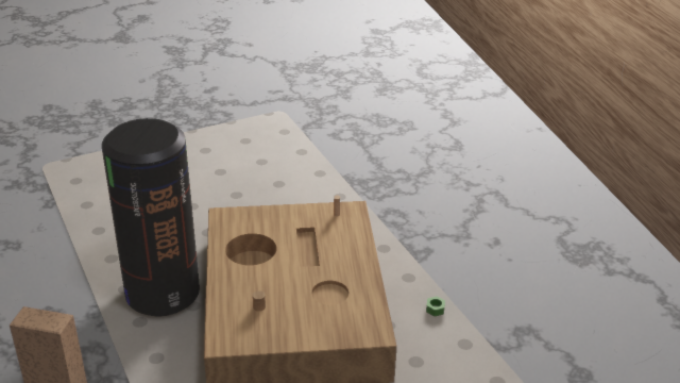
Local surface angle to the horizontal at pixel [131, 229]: 90 degrees
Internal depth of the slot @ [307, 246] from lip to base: 0.4 cm
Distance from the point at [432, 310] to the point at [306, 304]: 9.6 cm
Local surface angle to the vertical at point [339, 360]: 0 degrees
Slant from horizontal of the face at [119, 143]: 0 degrees
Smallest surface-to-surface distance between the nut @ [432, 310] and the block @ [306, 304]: 3.2 cm
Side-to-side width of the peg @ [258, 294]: 0.8 cm
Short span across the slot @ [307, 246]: 1.4 cm
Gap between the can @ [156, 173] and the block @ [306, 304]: 0.7 cm
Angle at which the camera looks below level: 35 degrees
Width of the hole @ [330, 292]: 2.5 cm
